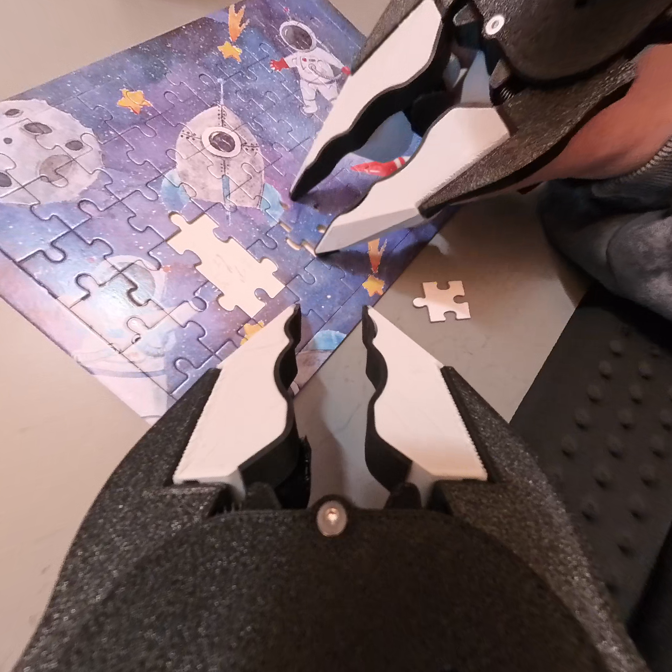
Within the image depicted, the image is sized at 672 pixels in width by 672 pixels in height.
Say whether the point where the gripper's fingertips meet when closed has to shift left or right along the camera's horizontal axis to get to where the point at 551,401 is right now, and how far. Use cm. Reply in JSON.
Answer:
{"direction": "right", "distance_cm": 13.7}

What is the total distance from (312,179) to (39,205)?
13.9 centimetres

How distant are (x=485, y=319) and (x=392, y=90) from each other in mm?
145

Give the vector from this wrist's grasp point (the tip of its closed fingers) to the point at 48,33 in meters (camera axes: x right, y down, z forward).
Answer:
(-0.165, -0.159, 0.009)

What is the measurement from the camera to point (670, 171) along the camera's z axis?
13.3 cm

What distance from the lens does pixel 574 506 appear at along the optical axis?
15.5 centimetres

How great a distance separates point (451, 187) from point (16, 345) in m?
0.20

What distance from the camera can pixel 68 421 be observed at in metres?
0.12

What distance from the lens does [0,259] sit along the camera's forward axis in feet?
0.43

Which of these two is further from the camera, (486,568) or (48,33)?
(48,33)

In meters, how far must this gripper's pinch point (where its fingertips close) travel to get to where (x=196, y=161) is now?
0.12

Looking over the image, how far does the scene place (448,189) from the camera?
119 millimetres

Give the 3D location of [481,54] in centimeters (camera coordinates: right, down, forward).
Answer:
(6.4, -12.4, 12.4)

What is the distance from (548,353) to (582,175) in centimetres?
11.7

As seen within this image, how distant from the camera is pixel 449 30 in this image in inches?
4.70

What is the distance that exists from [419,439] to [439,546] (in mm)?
24

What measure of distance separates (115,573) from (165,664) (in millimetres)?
19

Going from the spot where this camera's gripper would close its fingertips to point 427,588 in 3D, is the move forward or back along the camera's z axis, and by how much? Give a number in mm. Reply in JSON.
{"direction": "back", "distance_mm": 109}

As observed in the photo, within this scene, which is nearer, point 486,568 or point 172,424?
point 486,568

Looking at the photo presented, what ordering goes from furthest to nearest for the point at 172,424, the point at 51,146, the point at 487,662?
1. the point at 51,146
2. the point at 172,424
3. the point at 487,662

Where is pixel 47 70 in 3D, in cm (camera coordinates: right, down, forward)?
(-16.0, -14.8, 15.7)

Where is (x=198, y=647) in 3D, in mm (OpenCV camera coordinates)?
(-19, 42, 38)

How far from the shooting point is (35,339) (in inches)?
5.06

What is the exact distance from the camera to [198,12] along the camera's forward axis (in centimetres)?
19.2

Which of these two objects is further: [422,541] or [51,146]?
[51,146]

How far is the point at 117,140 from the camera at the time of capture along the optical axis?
15.8cm

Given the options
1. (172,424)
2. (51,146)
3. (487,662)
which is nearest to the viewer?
(487,662)
